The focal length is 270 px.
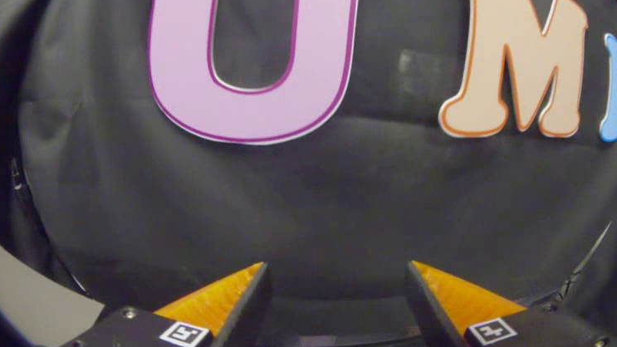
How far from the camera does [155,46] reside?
0.794ft

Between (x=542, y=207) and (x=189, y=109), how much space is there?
0.576 meters

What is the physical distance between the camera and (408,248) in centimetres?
37.2

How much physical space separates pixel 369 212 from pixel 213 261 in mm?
249

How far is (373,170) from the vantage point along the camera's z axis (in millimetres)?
321

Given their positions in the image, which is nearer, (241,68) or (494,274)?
(241,68)

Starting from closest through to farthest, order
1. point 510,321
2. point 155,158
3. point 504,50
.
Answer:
point 510,321
point 504,50
point 155,158

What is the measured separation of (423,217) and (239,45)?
0.338 meters

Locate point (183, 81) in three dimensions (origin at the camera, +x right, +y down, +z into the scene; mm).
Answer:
(-143, -114, 267)

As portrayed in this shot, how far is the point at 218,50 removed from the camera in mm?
256

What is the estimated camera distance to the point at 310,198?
1.093 ft

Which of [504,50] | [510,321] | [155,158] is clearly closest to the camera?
[510,321]

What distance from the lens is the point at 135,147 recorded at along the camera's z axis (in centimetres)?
30.7

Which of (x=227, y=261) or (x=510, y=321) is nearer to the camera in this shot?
(x=510, y=321)

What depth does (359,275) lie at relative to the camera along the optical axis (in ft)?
1.274

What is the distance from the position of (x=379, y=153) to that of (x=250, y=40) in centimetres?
20.8

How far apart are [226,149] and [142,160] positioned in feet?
0.419

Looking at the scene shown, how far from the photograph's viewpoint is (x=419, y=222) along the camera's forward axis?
353 millimetres

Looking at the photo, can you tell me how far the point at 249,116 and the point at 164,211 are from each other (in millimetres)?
207

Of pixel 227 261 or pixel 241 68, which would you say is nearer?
pixel 241 68

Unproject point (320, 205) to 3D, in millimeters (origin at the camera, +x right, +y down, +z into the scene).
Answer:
(15, 46, 337)

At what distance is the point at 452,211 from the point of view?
34.6 centimetres

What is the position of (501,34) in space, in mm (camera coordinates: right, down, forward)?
(221, -188, 220)
